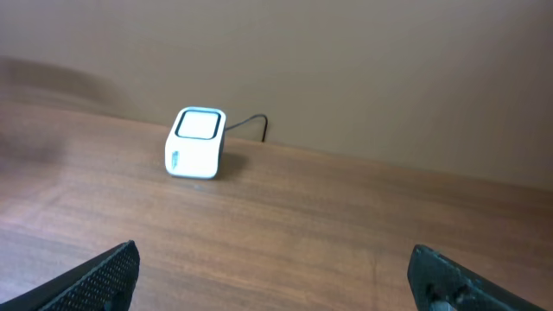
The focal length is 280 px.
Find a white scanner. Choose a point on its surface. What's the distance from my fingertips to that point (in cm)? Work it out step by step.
Where the fingertips would meet: pixel (273, 257), depth ≈ 9.5 cm
White scanner: pixel (194, 142), depth ≈ 46.7 cm
Forward = object depth - fingertip depth = 46.7 - 9.5 = 37.2 cm
Right of the fingertips ≈ -13.1 cm
Down from the fingertips ≈ -5.4 cm
Distance = sqrt(forward^2 + right^2 + down^2) = sqrt(37.2^2 + (-13.1)^2 + (-5.4)^2) = 39.8 cm
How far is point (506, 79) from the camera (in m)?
0.50
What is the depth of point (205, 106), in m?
0.64
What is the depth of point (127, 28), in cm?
59.5
